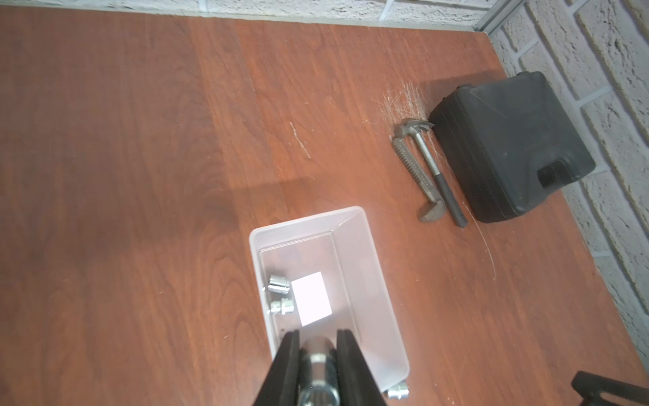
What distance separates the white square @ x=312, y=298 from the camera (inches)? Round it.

It's roughly 10 in from the lens.

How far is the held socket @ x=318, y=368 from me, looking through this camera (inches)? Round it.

It's roughly 3 in from the lens.

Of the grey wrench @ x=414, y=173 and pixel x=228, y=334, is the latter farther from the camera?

No

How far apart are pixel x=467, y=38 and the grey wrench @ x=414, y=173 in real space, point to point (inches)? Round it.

Roughly 15 in.

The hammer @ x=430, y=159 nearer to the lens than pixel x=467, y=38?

Yes

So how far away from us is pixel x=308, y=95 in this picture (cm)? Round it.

34 cm, roughly.

